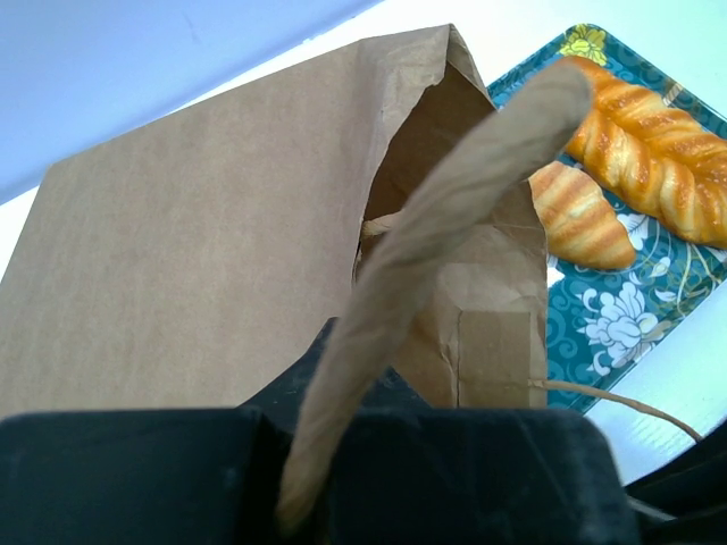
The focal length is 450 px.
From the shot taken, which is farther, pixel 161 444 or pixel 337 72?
pixel 337 72

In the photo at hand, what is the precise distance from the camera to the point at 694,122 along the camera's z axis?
382 mm

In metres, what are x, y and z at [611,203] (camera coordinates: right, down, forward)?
(0.219, -0.067, 0.394)

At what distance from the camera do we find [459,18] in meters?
0.476

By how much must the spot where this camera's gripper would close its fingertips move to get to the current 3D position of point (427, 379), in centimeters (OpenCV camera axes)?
(4.0, 4.0, 9.9)

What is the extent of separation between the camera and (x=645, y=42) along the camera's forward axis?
454mm

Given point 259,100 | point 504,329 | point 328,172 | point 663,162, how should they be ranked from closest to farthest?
point 328,172 → point 259,100 → point 504,329 → point 663,162

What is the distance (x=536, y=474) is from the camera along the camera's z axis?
0.032m

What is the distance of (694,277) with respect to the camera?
0.370 metres

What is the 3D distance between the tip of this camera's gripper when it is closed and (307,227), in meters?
0.042

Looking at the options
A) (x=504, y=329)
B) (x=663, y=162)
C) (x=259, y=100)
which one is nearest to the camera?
(x=259, y=100)

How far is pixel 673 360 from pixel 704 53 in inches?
12.78

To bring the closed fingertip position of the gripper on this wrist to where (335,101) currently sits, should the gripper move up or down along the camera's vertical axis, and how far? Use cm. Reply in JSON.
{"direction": "up", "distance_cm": 8.6}

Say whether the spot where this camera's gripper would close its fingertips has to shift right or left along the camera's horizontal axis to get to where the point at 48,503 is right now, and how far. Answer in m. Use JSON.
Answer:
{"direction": "left", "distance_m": 0.016}

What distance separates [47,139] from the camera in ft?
1.345

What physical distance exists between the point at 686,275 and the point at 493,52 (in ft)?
0.930

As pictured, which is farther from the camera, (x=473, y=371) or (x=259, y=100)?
(x=473, y=371)

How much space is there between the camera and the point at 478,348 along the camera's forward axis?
246mm

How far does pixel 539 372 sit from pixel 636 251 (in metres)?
0.210

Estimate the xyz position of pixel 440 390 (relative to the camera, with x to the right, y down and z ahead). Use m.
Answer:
(0.041, 0.062, 0.247)

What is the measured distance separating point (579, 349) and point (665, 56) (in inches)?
12.87

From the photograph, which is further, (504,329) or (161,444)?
(504,329)

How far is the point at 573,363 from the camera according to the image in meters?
0.351

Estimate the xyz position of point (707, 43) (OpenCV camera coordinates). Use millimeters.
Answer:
(348, -241, 451)

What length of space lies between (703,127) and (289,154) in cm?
43.3

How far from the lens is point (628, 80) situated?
0.440 metres

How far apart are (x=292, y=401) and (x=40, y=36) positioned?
1.337 feet
